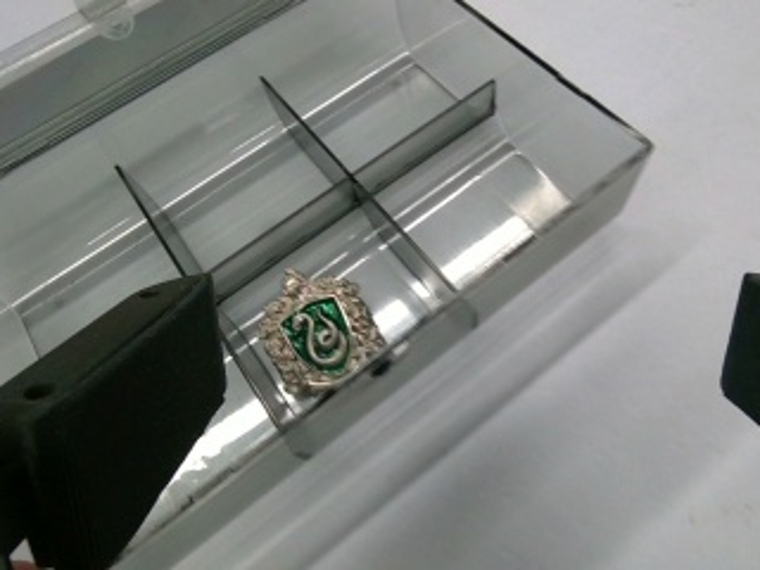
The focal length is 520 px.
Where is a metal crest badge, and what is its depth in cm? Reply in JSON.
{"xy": [321, 336], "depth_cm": 16.4}
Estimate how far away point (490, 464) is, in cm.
15.1
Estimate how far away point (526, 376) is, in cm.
16.0
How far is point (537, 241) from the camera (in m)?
0.13
